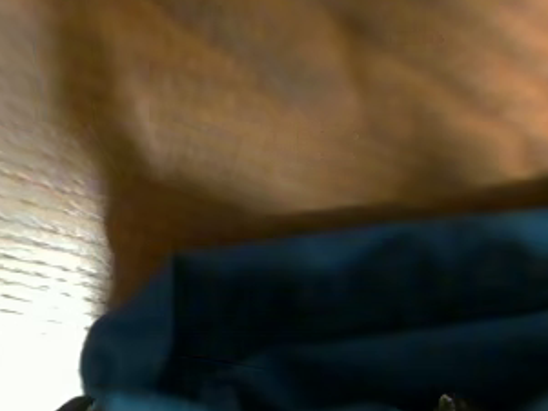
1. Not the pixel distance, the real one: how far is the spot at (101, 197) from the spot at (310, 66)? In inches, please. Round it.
2
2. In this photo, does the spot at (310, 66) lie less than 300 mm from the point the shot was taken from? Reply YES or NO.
YES
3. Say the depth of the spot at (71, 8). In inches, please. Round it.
5
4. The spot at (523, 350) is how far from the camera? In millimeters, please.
162
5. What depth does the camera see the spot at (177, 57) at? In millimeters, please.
131
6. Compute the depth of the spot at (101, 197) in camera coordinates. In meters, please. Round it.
0.14
